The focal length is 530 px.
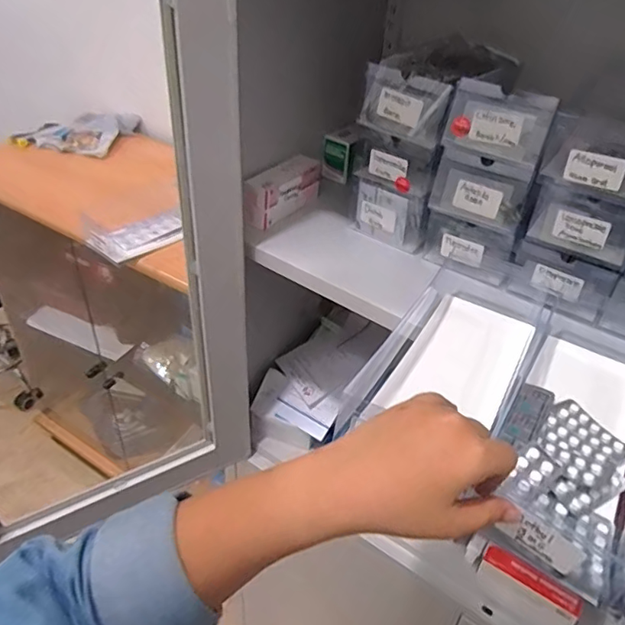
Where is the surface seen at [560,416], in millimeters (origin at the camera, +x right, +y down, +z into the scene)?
(214, 88, 451)

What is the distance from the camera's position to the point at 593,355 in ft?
1.676

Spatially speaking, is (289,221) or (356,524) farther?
(289,221)

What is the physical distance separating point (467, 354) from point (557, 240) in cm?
15.3

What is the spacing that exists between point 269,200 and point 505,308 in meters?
0.303

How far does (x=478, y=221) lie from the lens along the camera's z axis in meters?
0.567

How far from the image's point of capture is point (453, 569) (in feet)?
2.337

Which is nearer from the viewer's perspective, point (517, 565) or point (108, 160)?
point (517, 565)

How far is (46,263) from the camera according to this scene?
150.7 cm

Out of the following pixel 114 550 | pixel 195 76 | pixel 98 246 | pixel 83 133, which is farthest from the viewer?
pixel 83 133

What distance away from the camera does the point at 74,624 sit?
1.046 feet

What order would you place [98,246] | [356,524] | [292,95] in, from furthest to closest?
[98,246] > [292,95] > [356,524]

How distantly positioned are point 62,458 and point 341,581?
968 mm

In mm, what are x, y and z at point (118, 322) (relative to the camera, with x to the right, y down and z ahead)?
(-530, 22, 1488)

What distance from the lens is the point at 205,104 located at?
496 millimetres

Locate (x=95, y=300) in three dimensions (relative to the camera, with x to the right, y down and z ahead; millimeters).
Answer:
(-567, -35, 1422)

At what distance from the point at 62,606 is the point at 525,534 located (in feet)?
0.909

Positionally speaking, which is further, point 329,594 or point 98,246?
point 329,594

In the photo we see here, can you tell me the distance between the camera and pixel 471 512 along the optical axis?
12.29 inches

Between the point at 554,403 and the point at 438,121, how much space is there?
1.000 ft

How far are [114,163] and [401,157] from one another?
889 mm

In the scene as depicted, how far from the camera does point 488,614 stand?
68.6 centimetres

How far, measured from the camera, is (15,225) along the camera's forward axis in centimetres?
133.8
